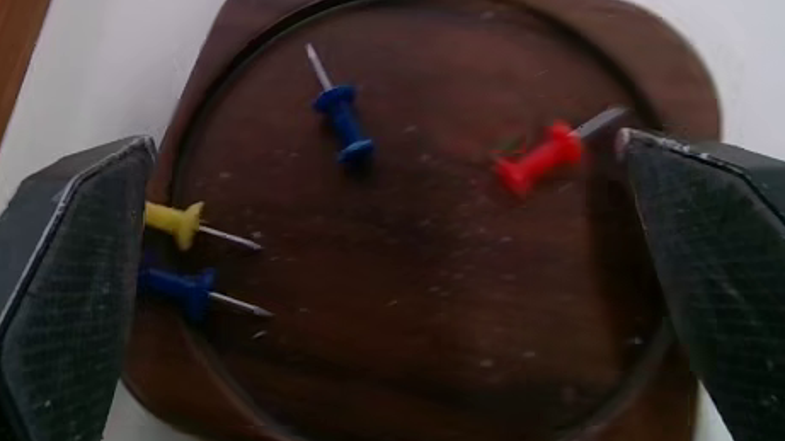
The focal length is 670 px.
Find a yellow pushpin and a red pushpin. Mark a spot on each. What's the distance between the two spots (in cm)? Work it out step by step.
Yellow pushpin: at (181, 223), depth ~ 12.2 cm
Red pushpin: at (564, 150), depth ~ 12.2 cm
Offset in the image plane ~ 7.1 cm
Depth offset = 12.2 - 12.2 = 0.0 cm
Total distance = sqrt(offset in the image plane**2 + depth offset**2) = sqrt(7.1**2 + 0.0**2) = 7.1 cm
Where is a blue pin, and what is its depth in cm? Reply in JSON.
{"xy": [336, 99], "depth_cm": 13.2}
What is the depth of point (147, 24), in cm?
15.6
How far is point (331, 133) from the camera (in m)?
0.13
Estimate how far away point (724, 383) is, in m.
0.08
